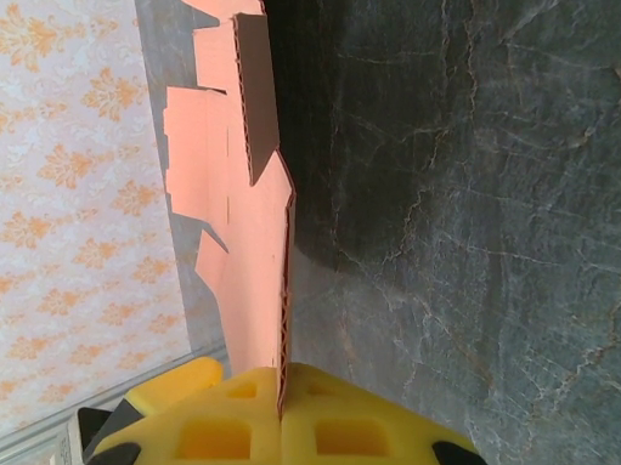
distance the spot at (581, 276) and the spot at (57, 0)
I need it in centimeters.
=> Estimated: 43 cm.
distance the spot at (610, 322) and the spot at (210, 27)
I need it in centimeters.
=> Estimated: 25 cm.
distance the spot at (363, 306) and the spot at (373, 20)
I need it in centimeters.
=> Estimated: 13 cm.
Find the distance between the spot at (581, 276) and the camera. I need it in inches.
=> The depth is 5 in.
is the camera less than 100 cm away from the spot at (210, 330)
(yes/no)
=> yes
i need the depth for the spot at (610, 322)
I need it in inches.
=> 5 in from the camera.
